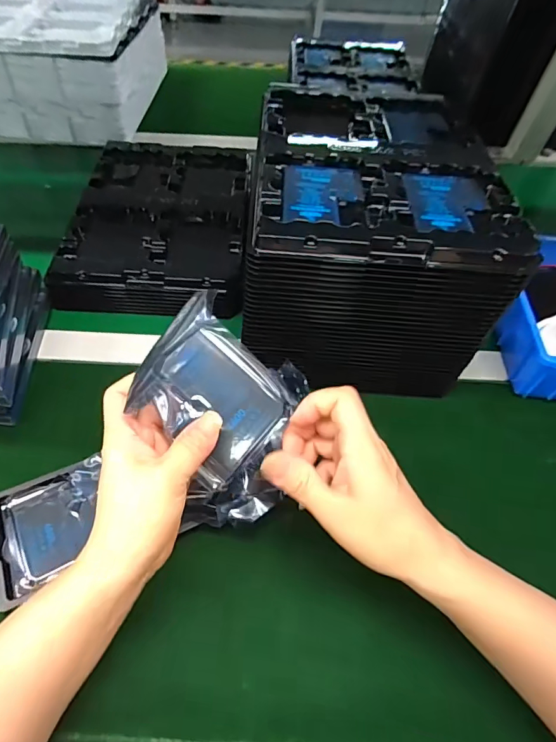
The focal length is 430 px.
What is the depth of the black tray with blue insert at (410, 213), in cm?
35.0
